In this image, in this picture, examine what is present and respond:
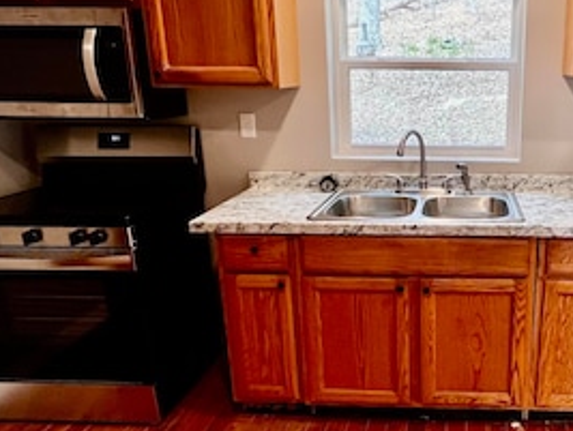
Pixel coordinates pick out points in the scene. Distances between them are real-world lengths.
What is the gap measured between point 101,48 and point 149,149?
1.95 ft

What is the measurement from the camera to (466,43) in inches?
98.0

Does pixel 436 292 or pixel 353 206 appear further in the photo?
pixel 353 206

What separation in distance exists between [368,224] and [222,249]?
607 millimetres

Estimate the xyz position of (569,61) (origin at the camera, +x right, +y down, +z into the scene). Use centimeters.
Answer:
(120, -66, 213)

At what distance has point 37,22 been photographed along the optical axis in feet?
8.32

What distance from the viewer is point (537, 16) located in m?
2.30

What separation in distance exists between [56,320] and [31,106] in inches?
34.3

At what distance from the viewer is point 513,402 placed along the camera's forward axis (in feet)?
6.91

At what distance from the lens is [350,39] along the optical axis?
267cm

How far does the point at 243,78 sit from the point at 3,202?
3.73ft

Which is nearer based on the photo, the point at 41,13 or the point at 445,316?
the point at 445,316

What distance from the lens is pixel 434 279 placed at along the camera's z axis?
6.83ft

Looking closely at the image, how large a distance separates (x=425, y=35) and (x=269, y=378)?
1.71 meters

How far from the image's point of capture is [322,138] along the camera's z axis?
2.75 m

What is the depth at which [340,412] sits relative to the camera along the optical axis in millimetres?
2454

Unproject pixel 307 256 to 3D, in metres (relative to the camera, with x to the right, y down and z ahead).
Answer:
(0.12, 0.16, 2.24)

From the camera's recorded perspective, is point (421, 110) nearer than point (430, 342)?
No

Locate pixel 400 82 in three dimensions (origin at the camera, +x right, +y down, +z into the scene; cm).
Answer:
(57, -64, 264)

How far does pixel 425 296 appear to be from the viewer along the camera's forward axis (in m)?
2.11

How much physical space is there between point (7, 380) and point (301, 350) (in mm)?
1229
